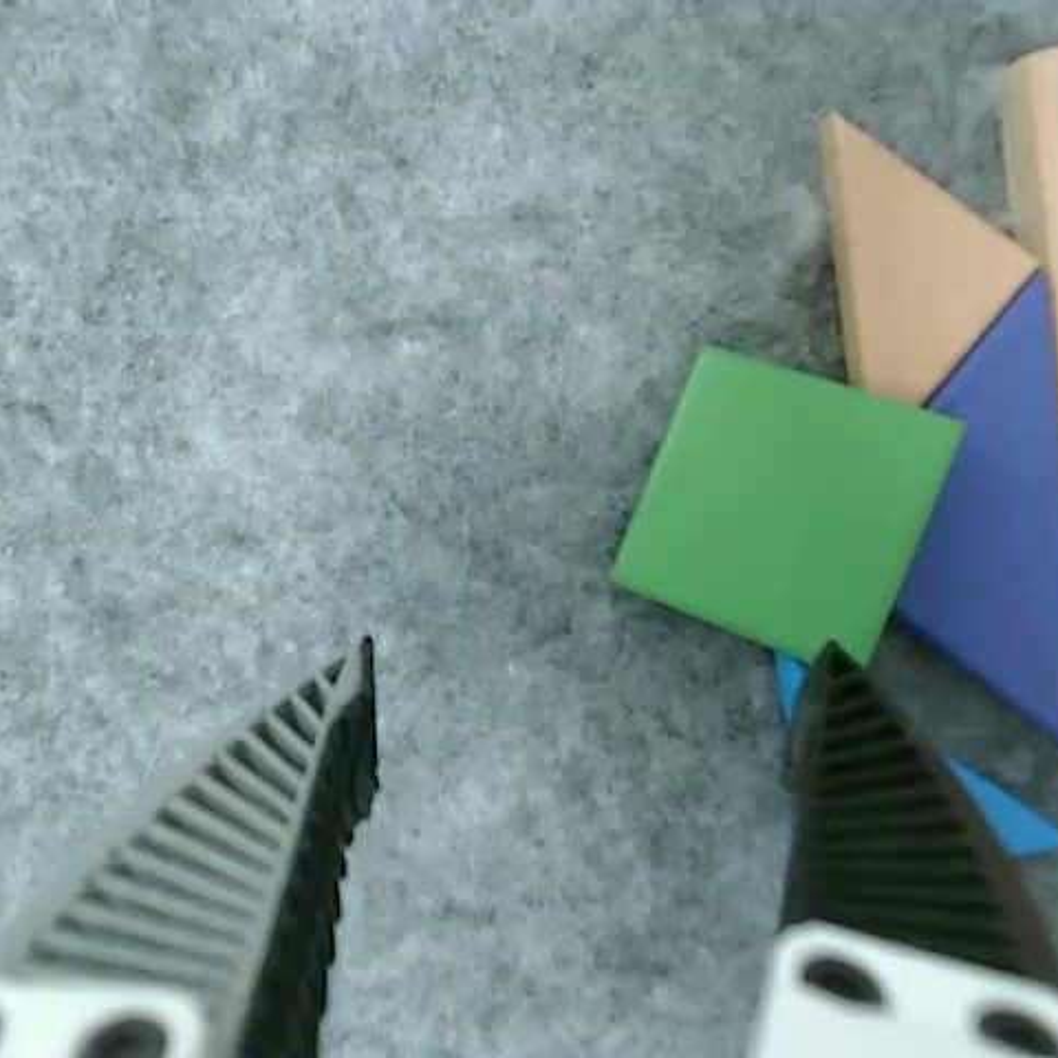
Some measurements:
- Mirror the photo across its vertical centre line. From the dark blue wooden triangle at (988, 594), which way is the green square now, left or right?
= right
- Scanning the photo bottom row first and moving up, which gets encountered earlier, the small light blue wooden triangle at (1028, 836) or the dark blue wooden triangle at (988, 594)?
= the small light blue wooden triangle
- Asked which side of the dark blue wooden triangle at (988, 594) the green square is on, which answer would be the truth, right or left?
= left
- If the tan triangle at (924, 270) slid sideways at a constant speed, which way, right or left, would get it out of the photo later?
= left
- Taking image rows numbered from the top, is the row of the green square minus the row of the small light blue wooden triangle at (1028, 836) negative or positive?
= negative
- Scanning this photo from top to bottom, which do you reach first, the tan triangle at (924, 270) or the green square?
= the tan triangle
